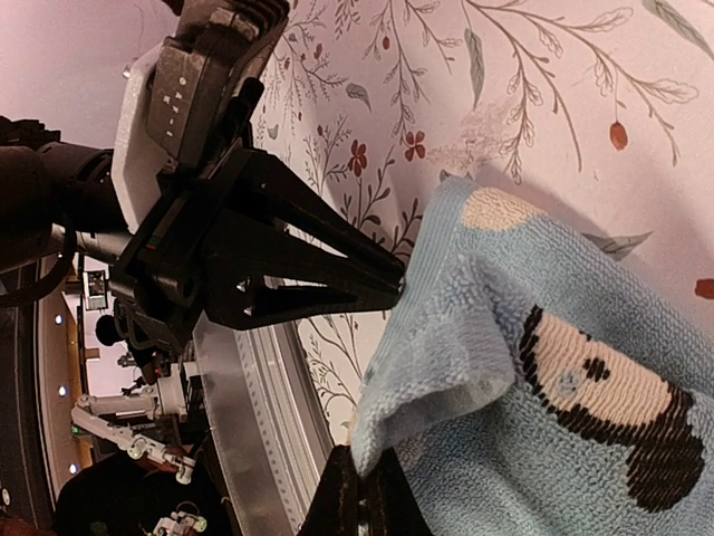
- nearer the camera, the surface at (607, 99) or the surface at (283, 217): The surface at (607, 99)
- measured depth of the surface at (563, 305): 101 millimetres
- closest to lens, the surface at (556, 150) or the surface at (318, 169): The surface at (556, 150)
